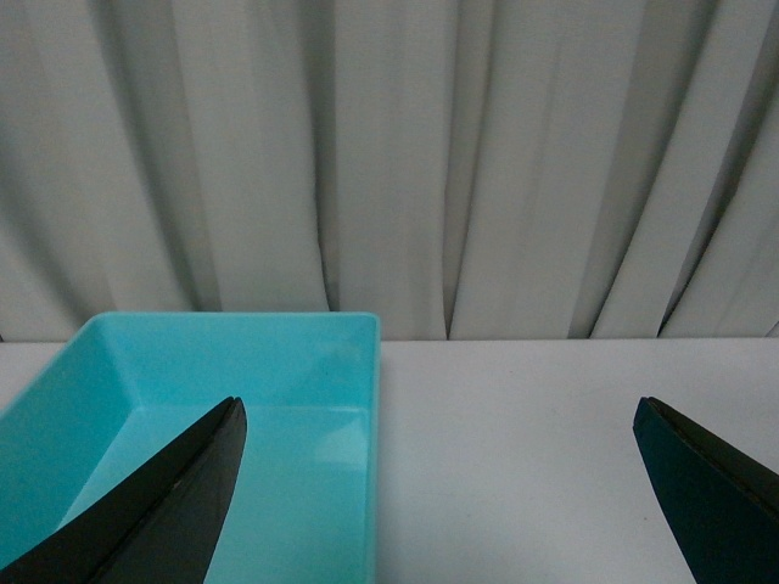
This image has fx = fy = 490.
Horizontally, the rectangular turquoise plastic bin located at x=134, y=377 is offset from the gripper to the left.
The z-distance from the camera to the rectangular turquoise plastic bin located at x=134, y=377 is 17 inches.
